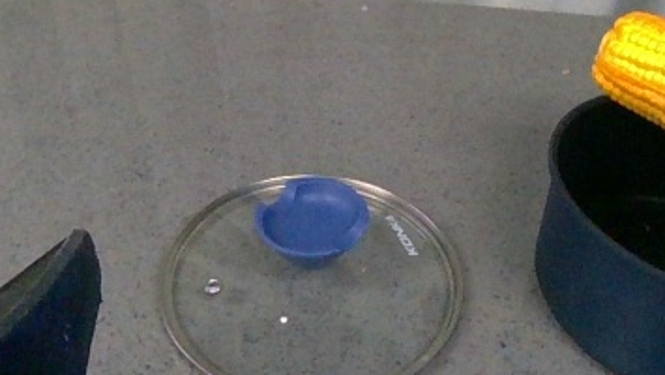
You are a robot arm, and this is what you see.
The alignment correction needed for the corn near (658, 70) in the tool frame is 16.3 cm right and 10.5 cm down.
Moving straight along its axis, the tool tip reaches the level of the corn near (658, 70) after 26.0 cm.
